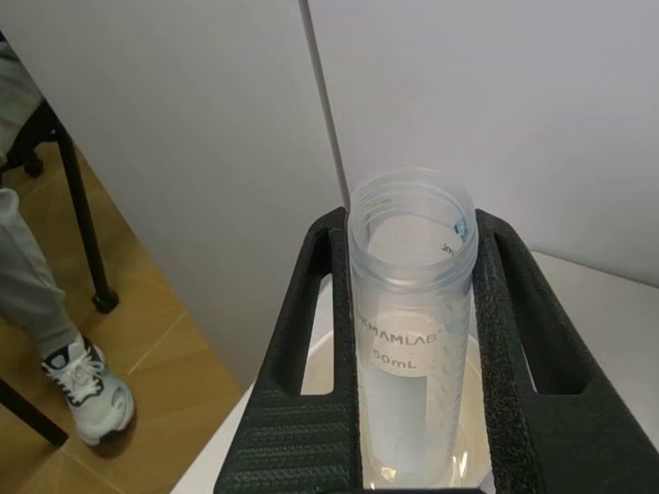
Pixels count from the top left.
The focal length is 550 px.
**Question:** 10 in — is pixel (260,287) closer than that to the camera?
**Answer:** No

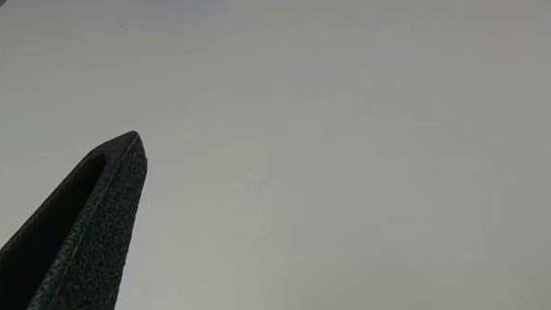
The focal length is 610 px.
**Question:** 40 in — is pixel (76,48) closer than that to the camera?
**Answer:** Yes

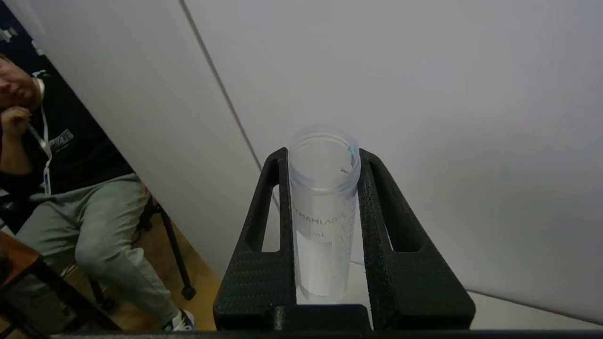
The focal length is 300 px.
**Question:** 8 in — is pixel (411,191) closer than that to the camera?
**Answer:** No

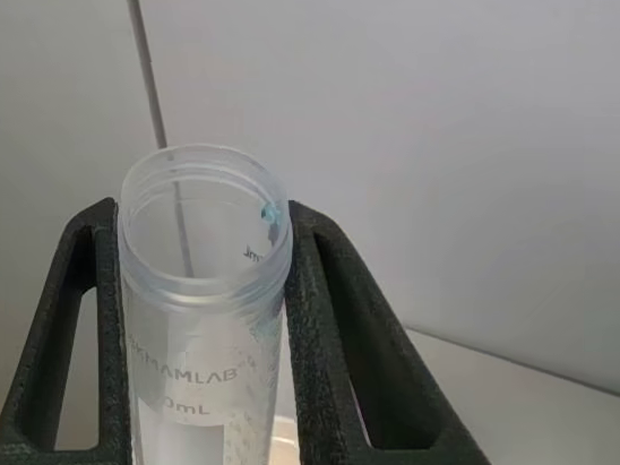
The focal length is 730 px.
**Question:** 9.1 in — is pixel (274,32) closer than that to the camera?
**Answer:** No

